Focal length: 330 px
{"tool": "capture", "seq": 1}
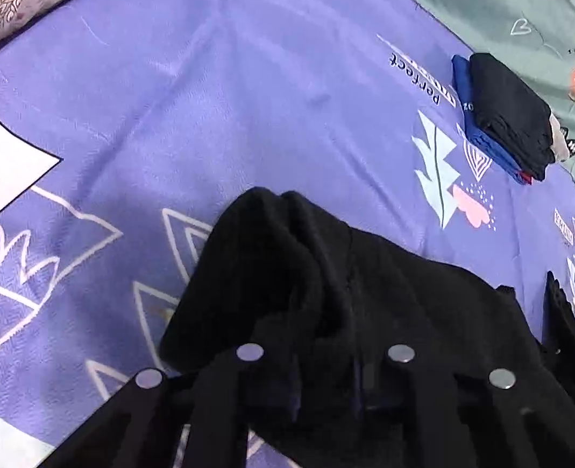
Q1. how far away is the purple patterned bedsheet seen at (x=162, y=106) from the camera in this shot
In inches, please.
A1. 8.4

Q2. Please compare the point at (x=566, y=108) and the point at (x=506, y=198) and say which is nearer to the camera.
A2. point at (x=506, y=198)

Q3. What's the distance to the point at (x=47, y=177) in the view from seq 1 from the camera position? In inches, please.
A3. 6.0

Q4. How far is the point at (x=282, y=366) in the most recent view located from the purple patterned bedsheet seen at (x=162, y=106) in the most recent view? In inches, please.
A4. 8.0

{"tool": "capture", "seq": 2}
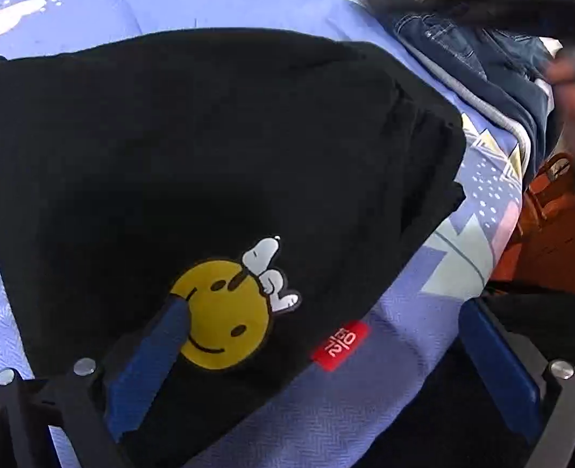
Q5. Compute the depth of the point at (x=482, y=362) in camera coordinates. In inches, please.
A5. 3.3

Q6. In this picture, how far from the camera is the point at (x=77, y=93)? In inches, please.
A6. 5.5

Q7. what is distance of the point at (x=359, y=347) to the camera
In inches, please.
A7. 5.7

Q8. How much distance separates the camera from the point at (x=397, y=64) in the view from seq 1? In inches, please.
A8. 14.8

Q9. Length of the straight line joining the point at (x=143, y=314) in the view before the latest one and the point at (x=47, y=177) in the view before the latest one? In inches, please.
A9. 3.8

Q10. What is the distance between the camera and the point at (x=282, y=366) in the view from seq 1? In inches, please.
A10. 3.1

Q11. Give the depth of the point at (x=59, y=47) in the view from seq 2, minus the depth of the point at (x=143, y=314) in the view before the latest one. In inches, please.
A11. 1.0

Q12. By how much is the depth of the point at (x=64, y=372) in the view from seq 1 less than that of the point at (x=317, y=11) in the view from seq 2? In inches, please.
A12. 9.4

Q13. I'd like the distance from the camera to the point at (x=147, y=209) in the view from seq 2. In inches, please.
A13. 5.4

